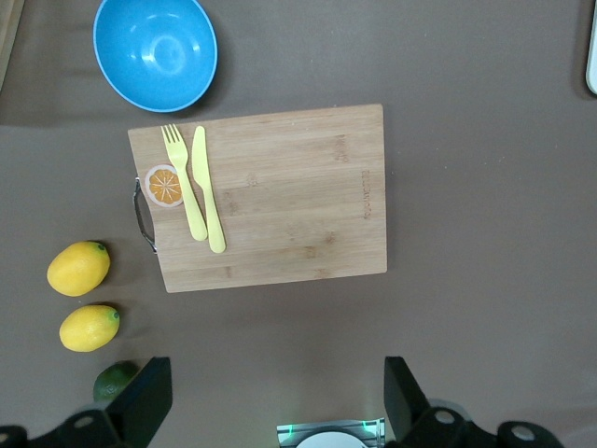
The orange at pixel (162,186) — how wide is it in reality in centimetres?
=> 4.7 cm
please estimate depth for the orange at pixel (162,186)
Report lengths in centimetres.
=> 47.8 cm
